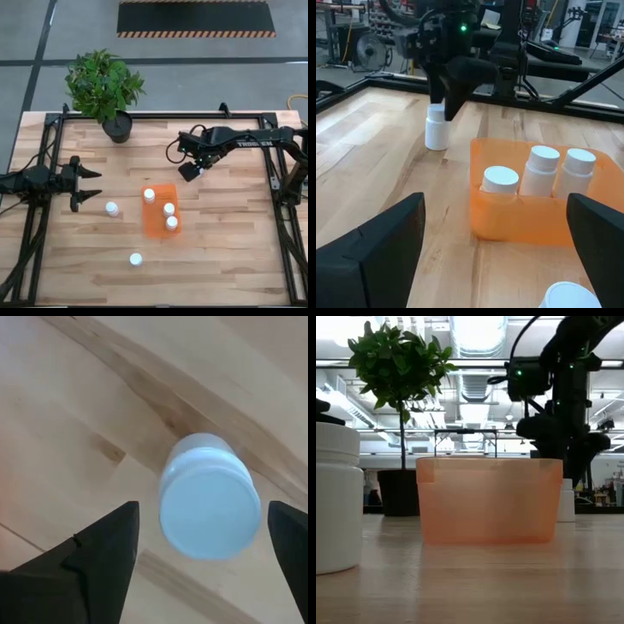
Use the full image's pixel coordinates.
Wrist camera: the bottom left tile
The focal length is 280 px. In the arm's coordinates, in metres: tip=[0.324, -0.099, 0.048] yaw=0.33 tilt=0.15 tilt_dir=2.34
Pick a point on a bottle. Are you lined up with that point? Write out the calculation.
Bottle: pixel (210, 497)
Where the gripper would land: (210, 517)
Error right in the image ≈ -0.001 m
Error up in the image ≈ 0.011 m
Image right, in the arm's axes = (cos(yaw), sin(yaw)) = (cos(0.33), sin(0.33)) = (0.946, 0.324)
Image up, in the arm's axes = (-sin(yaw), cos(yaw)) = (-0.324, 0.946)
Move = error right * image right + error up * image up = -0.001 * (0.946, 0.324) + 0.011 * (-0.324, 0.946) = (-0.005, 0.010) m
New position = tip + move = (0.324, -0.099) + (-0.005, 0.010) = (0.319, -0.089) m
Distance to move = sqrt((-0.005)^2 + 0.010^2) = 0.011 m
Lined up (within 0.02 m)? 0.011 < 0.02, so yes
